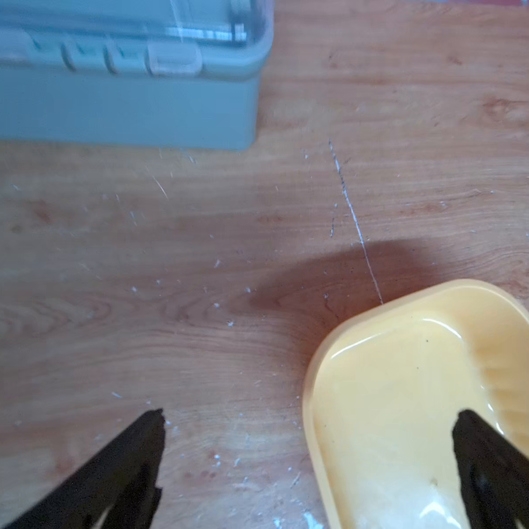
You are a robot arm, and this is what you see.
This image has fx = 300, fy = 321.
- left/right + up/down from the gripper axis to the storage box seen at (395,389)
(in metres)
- Move the gripper 0.072 m to the right and 0.102 m down.
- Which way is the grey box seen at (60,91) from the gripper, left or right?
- I'd say left.
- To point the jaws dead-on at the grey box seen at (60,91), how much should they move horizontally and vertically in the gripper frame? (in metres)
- The sideways and vertical offset from the gripper's axis to the grey box seen at (60,91) is 0.155 m to the left and 0.091 m up.
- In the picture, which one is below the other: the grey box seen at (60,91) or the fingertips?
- The fingertips appear below the grey box seen at (60,91) in the picture.
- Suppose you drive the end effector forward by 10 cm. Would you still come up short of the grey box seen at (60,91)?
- Yes.
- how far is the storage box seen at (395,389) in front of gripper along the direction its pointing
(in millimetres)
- Around 101 mm forward.
